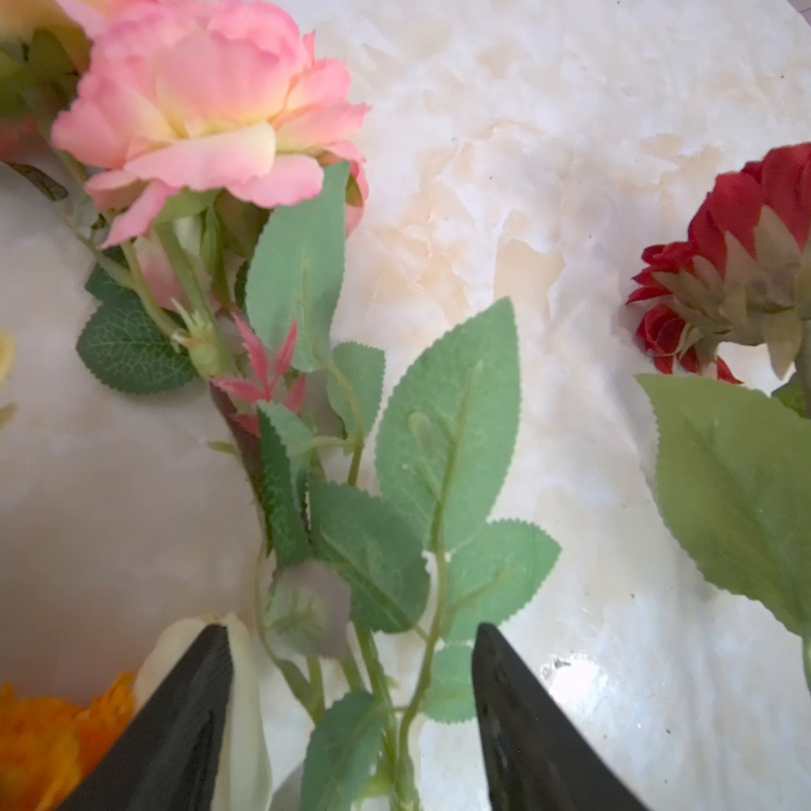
If the end effector travels 7 inches straight along where it's pointed, does it stop short of the single-bloom stem at pixel 807,359?
a: Yes
b: No
b
Looking at the image, how far left or right of the fingertips is the orange bloom at pixel 28,745?
a: right by 2.2 inches
b: left by 2.2 inches
b
Compute the x-y correction (end-effector frame, no approach) needed to point the gripper at the single-bloom stem at pixel 807,359.
a: left by 5.9 inches, then down by 1.2 inches
b: right by 5.9 inches, then up by 1.2 inches
c: right by 5.9 inches, then down by 1.2 inches
d: left by 5.9 inches, then up by 1.2 inches
b
